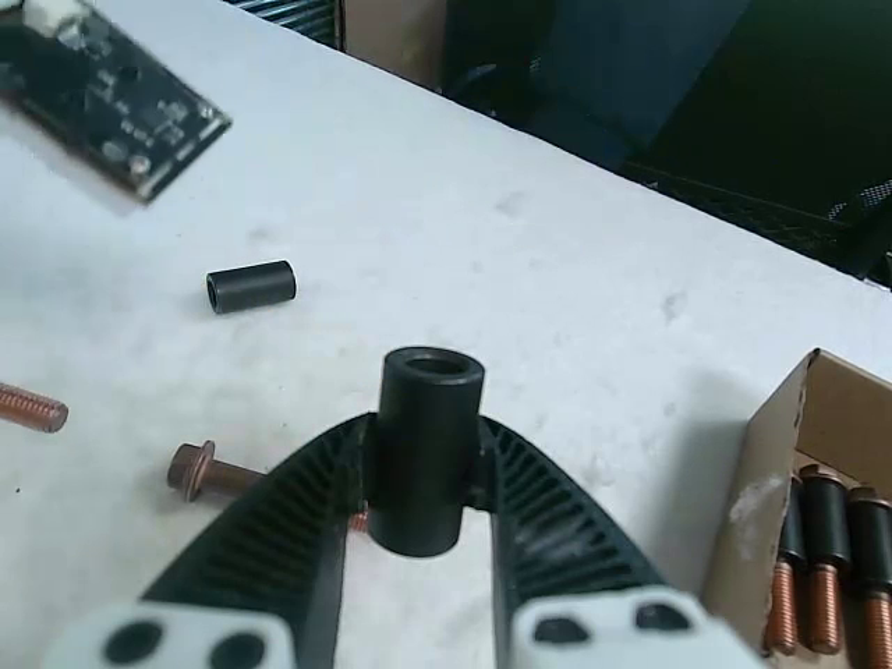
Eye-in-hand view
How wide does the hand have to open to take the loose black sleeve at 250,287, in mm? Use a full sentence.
The width of the loose black sleeve at 250,287 is 17 mm.
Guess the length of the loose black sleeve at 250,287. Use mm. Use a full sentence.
End to end, the loose black sleeve at 250,287 spans about 35 mm.
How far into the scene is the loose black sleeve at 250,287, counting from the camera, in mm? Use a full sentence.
From the viewpoint of this photo, the loose black sleeve at 250,287 is 261 mm away.
